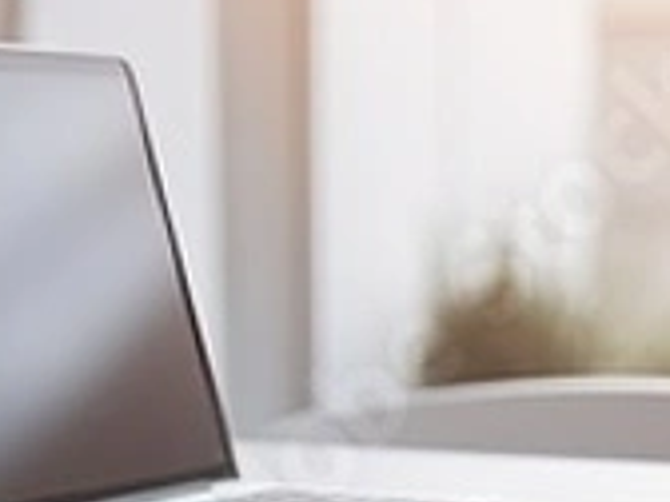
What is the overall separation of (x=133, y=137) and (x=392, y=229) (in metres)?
1.92

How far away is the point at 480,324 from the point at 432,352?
0.25 feet

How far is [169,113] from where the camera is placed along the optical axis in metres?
3.03

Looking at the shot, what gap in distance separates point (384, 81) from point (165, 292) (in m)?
1.95

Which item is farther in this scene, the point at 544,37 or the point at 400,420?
the point at 544,37

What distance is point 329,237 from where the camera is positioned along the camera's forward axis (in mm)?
3154

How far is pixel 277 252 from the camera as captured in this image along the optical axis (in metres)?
3.17

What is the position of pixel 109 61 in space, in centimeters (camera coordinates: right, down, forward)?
(-11, -10, 128)

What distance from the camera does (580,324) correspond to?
296 centimetres

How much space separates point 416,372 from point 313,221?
25cm

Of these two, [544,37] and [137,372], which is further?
[544,37]

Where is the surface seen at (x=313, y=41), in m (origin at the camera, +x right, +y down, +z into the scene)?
(-0.03, -0.26, 3.13)

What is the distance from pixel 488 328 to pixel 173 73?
0.49 m

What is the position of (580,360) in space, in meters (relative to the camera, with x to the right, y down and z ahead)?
(0.29, 0.13, 2.95)

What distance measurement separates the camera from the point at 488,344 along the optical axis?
117 inches

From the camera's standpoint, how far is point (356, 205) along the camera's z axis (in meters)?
3.18

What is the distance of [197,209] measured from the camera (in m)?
3.07

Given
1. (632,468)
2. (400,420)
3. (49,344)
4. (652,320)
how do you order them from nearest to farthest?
(49,344) < (632,468) < (400,420) < (652,320)

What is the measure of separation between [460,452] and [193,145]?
1.42 metres

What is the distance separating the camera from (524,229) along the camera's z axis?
10.0ft

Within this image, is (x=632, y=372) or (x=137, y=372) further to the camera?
(x=632, y=372)

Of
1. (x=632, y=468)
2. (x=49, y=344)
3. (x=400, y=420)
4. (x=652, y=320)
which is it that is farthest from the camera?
(x=652, y=320)

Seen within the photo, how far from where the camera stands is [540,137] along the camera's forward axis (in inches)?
131
